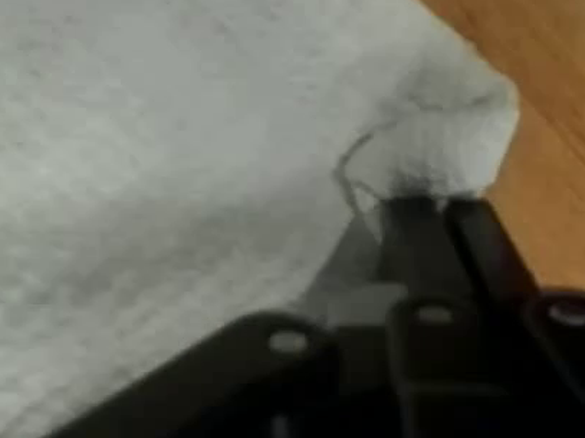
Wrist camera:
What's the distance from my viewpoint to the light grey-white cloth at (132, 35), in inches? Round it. 6
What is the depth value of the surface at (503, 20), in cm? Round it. 18
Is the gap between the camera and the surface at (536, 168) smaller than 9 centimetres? nope
